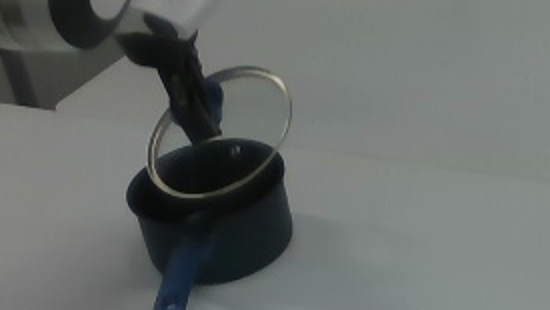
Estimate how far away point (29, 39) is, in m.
0.98
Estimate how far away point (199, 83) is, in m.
1.19
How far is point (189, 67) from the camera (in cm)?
118.0
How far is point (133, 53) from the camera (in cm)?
113.8
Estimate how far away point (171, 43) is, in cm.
113.2
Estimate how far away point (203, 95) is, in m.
1.20
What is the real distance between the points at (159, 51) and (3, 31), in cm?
17.9
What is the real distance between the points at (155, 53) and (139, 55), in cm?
1.6
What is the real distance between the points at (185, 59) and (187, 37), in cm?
3.7
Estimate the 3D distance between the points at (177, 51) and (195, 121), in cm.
8.1
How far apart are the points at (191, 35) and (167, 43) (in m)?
0.03
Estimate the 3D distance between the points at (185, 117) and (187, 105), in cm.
1.9
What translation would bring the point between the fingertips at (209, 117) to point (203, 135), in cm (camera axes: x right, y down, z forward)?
0.1, 2.2, -3.9
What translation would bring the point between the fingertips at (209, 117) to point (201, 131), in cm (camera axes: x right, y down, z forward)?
0.0, 1.8, -4.4
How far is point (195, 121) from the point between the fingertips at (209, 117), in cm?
7.5
